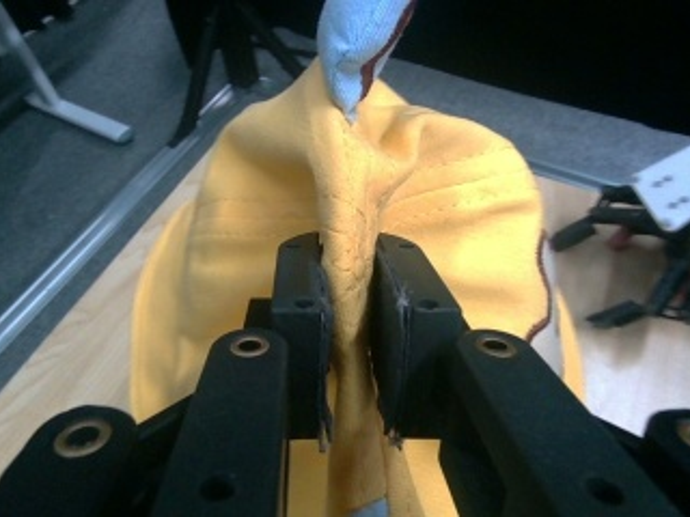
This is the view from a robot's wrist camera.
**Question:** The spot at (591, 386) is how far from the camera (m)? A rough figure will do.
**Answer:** roughly 0.41 meters

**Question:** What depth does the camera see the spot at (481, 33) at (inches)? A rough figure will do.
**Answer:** roughly 53 inches

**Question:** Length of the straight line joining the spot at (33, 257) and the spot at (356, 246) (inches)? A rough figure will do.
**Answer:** roughly 57 inches

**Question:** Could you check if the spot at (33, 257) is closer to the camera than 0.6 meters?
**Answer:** no

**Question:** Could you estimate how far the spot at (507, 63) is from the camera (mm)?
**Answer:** roughly 1383 millimeters

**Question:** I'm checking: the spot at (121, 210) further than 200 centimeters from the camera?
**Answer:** no

